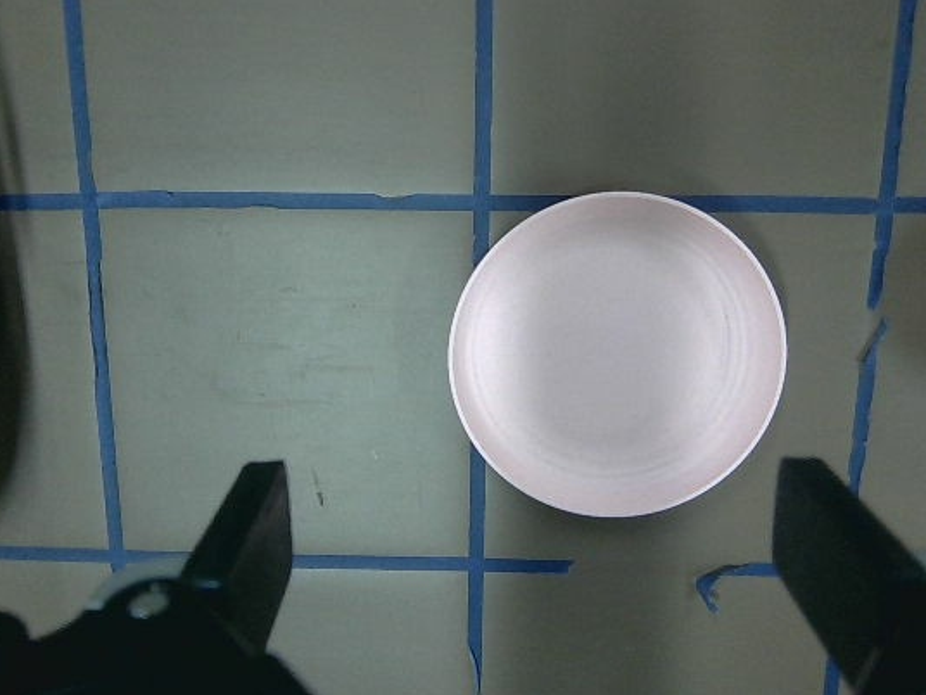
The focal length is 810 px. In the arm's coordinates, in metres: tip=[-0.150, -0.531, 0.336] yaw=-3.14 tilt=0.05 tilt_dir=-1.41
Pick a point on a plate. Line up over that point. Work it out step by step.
Plate: pixel (619, 353)
Where the gripper would land: (508, 263)
Offset right in the image ≈ 0.068 m
Offset up in the image ≈ -0.059 m
Image right, in the arm's axes = (cos(yaw), sin(yaw)) = (cos(-3.14), sin(-3.14)) = (-1.000, -0.002)
Image up, in the arm's axes = (-sin(yaw), cos(yaw)) = (0.002, -1.000)
Move = offset right × image right + offset up × image up = 0.068 × (-1.000, -0.002) + (-0.059) × (0.002, -1.000) = (-0.068, 0.059) m
Target = tip + move = (-0.150, -0.531) + (-0.068, 0.059) = (-0.218, -0.472) m
Length of the move = √((-0.068)² + 0.059²) = 0.090 m
Lined up before moving (within 0.02 m)? 0.090 ≥ 0.02, so no
